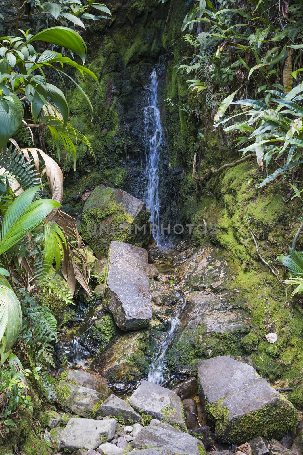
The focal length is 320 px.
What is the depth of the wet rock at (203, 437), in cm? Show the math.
Opposite edges: (206, 426), (206, 449)
Actual size ≈ 19.6 cm
Apparent size = 449 - 426 = 23 px
Distance from the camera = focal length * actual size / apparent size = 320 * 19.6 / 23 = 272.7 cm
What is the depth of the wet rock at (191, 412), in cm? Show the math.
Opposite edges: (188, 398), (194, 429)
Actual size ≈ 28.4 cm
Apparent size = sqrt((194 - 188)^2 + (429 - 398)^2) = 32 px
Distance from the camera = focal length * actual size / apparent size = 320 * 28.4 / 32 = 284.0 cm
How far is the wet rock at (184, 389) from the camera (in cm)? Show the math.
Opposite edges: (173, 391), (196, 379)
Actual size ≈ 26.6 cm
Apparent size = sqrt((196 - 173)^2 + (391 - 379)^2) = 26 px
Distance from the camera = focal length * actual size / apparent size = 320 * 26.6 / 26 = 327.4 cm
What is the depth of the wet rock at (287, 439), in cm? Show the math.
Opposite edges: (294, 433), (285, 447)
Actual size ≈ 13.3 cm
Apparent size = sqrt((294 - 285)^2 + (447 - 433)^2) = 17 px
Distance from the camera = focal length * actual size / apparent size = 320 * 13.3 / 17 = 250.4 cm
